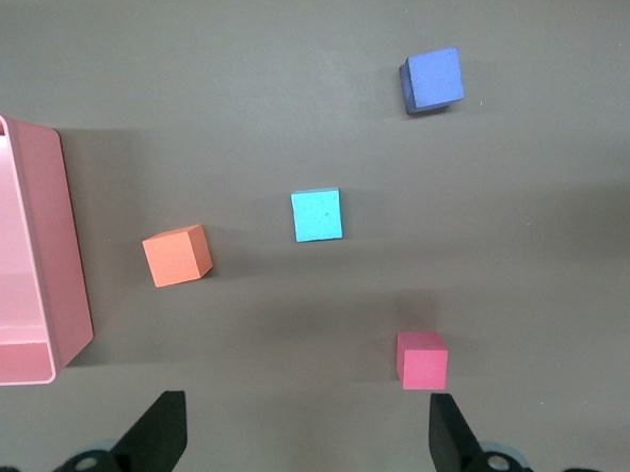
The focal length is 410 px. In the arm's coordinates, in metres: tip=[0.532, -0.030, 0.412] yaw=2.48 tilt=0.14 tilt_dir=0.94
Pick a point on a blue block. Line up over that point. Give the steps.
Blue block: at (317, 212)
Going straight down, the gripper lands at: (326, 230)
Gap right in the image: about -0.011 m
Gap up in the image: about 0.022 m
Image right, in the arm's axes = (cos(yaw), sin(yaw)) = (cos(2.48), sin(2.48)) = (-0.789, 0.614)
Image up, in the arm's axes = (-sin(yaw), cos(yaw)) = (-0.614, -0.789)
Move = gap right * image right + gap up * image up = -0.011 * (-0.789, 0.614) + 0.022 * (-0.614, -0.789) = (-0.005, -0.024) m
Goal = tip + move = (0.532, -0.030) + (-0.005, -0.024) = (0.527, -0.054) m
Length of the move = sqrt((-0.005)^2 + (-0.024)^2) = 0.025 m
Lined up to begin with (within 0.02 m)? 0.025 >= 0.02, so no
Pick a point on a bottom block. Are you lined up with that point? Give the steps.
Bottom block: at (421, 351)
Going straight down, the gripper lands at: (326, 230)
Gap right in the image: about 0.123 m
Gap up in the image: about -0.166 m
Image right, in the arm's axes = (cos(yaw), sin(yaw)) = (cos(2.48), sin(2.48)) = (-0.789, 0.614)
Image up, in the arm's axes = (-sin(yaw), cos(yaw)) = (-0.614, -0.789)
Move = gap right * image right + gap up * image up = 0.123 * (-0.789, 0.614) + (-0.166) * (-0.614, -0.789) = (0.005, 0.206) m
Goal = tip + move = (0.532, -0.030) + (0.005, 0.206) = (0.537, 0.176) m
Length of the move = sqrt(0.005^2 + 0.206^2) = 0.206 m
Lined up (within 0.02 m)? 0.206 >= 0.02, so no
